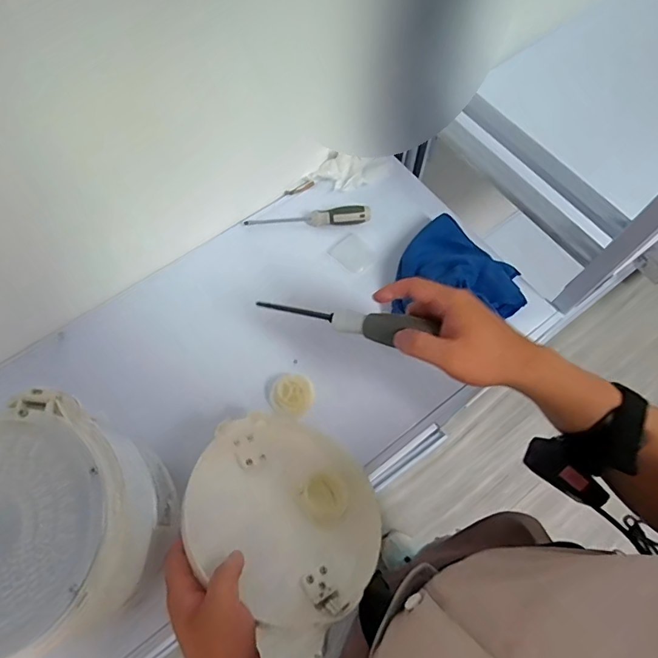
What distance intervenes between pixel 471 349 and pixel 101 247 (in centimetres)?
64.8

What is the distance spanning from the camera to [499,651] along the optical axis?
266mm

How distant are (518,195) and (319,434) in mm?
404

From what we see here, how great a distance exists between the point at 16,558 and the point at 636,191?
740 millimetres

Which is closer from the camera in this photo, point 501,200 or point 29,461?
point 29,461

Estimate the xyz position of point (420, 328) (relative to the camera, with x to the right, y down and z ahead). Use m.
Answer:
(0.082, 0.000, 0.416)

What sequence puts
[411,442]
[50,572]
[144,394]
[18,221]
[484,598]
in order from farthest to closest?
[411,442] > [18,221] > [144,394] > [50,572] > [484,598]

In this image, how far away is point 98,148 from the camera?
0.733 m

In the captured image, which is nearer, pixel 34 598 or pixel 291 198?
pixel 34 598

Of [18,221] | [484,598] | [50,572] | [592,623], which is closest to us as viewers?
[592,623]

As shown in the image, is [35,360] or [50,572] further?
[35,360]

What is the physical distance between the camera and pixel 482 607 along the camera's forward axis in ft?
1.017

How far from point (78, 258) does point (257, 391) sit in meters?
0.398

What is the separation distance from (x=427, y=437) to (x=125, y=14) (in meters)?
1.246

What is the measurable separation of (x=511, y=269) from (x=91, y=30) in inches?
27.18

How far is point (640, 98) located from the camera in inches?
19.46

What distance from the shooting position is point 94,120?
0.718 m

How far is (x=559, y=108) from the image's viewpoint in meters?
0.594

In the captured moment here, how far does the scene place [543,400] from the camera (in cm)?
40.4

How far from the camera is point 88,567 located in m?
0.360

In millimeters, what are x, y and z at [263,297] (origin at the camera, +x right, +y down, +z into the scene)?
(-94, -45, 664)

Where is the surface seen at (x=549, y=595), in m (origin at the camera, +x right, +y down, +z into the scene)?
(0.137, 0.166, 0.291)

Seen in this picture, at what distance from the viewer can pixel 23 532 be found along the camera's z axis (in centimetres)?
36.9
